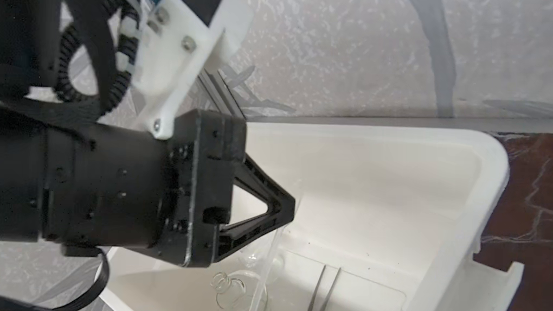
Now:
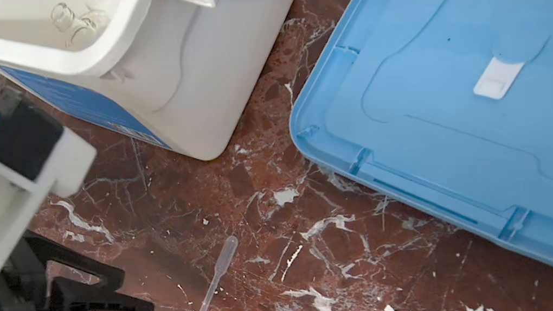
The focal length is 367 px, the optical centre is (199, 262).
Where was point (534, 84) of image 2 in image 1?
out of view
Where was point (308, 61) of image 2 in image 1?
out of view
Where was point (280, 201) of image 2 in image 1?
out of view
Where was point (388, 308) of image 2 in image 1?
out of view
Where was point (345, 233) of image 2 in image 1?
out of view
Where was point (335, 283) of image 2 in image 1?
out of view
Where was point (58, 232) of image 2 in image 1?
out of view
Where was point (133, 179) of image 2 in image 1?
out of view
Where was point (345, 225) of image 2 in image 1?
out of view
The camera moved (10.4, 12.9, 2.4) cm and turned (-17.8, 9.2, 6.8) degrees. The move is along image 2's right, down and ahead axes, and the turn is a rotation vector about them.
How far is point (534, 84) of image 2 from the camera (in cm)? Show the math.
Match in image 1: out of view, so can't triangulate
Depth by eye ≈ 24.2 cm
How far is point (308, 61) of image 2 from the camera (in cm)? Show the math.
Match in image 1: out of view, so can't triangulate
Depth by eye ≈ 33.3 cm
